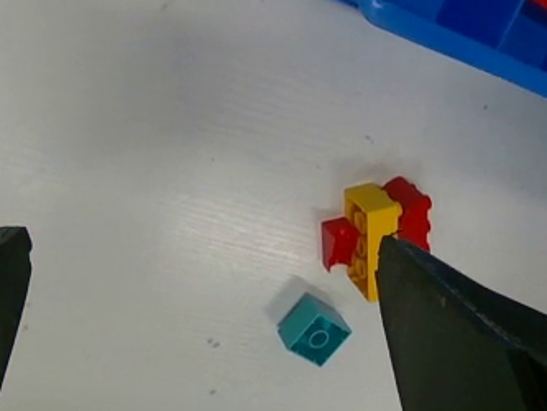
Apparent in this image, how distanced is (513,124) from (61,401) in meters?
0.330

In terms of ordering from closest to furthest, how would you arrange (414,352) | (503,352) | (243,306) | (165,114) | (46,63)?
(503,352), (414,352), (46,63), (165,114), (243,306)

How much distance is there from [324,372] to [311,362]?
0.043 metres

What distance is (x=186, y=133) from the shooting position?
1.128 ft

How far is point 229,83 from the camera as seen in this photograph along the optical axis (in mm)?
339

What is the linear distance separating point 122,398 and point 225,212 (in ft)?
0.465

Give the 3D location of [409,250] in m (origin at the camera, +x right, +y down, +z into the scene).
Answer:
(0.027, 0.009, 0.133)

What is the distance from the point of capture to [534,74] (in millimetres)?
298

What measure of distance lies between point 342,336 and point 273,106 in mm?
157

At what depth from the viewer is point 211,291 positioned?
39.5 centimetres

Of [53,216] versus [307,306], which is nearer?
[53,216]

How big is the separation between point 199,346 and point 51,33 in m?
0.213

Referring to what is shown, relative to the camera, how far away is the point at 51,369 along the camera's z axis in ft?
1.257

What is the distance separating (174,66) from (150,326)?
161mm

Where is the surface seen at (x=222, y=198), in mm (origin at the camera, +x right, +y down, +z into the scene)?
(-29, -4, 368)

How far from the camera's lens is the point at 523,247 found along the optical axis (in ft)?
1.521

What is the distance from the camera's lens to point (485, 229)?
1.458 feet

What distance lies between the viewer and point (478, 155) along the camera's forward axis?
0.415m

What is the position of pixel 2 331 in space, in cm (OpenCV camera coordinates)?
(-5.7, 2.7, 13.3)

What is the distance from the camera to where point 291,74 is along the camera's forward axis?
0.349 meters

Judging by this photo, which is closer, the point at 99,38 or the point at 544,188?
the point at 99,38

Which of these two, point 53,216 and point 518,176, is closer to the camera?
point 53,216

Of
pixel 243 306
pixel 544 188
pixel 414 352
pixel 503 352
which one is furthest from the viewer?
pixel 544 188
